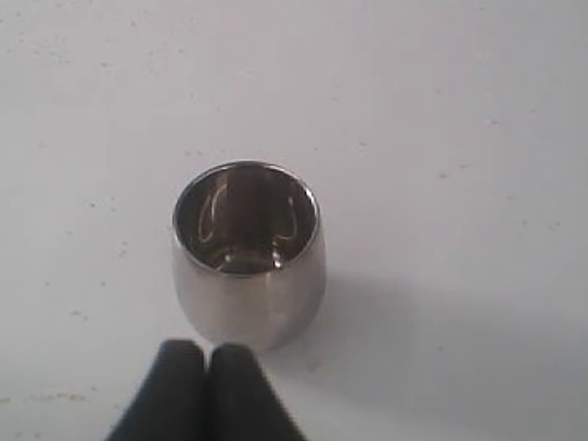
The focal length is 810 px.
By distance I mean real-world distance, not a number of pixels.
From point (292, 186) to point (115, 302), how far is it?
0.122m

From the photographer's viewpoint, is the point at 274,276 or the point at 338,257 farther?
the point at 338,257

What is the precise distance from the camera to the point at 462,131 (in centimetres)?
52.2

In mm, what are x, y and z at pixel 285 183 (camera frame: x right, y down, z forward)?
(-4, -18, 387)

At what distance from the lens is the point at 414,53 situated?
0.570m

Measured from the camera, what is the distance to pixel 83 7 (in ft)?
1.975

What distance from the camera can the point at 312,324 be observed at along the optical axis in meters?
0.428

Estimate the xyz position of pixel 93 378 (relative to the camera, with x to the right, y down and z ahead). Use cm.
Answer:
(-10.0, 7.9, 40.3)

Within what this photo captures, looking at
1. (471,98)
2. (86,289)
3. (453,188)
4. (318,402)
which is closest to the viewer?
(318,402)

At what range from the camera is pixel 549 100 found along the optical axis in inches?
21.32

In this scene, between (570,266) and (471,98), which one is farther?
(471,98)

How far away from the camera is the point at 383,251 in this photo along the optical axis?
459mm

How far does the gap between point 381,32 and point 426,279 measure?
21.6 centimetres

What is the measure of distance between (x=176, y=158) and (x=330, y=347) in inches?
6.29

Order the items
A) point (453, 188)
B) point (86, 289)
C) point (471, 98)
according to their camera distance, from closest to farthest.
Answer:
point (86, 289) < point (453, 188) < point (471, 98)

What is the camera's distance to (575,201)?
1.598ft

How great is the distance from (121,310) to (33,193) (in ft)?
0.344

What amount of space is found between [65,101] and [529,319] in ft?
1.037

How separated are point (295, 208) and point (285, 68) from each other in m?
0.198

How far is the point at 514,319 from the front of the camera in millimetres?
435

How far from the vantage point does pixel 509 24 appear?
23.36 inches

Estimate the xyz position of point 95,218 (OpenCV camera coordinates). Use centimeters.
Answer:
(-11.6, -0.1, 46.9)

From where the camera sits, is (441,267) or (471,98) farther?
(471,98)
